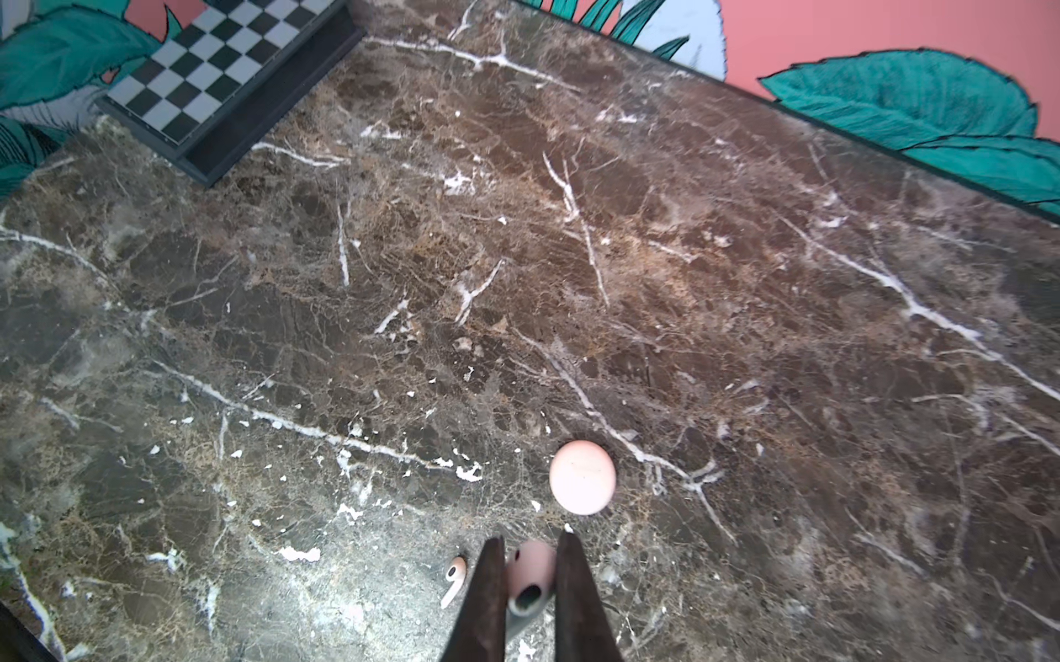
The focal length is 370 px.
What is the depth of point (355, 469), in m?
0.30
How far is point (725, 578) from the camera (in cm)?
27.1
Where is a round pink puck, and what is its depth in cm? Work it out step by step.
Position in the image: (583, 467)
Opposite edges: (549, 477), (615, 477)
Size in the image = 615 - 549 = 66 px
True size ≈ 4.9 cm
Depth = focal length × true size / size in the image = 370 × 4.9 / 66 = 27.5 cm
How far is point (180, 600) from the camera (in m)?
0.27
